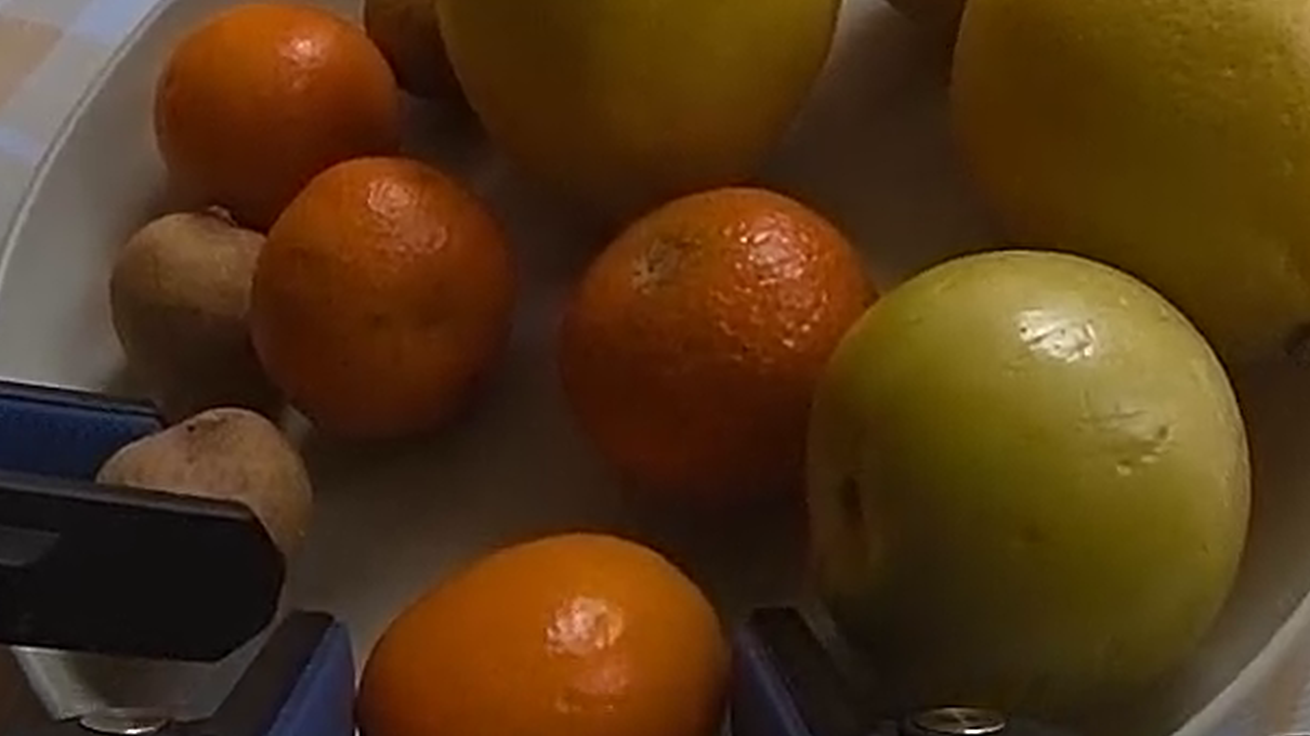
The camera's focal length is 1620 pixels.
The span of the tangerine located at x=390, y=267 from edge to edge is 3 cm.
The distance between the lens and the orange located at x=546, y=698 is 14 cm.
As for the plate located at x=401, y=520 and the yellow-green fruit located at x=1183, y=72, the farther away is the plate.
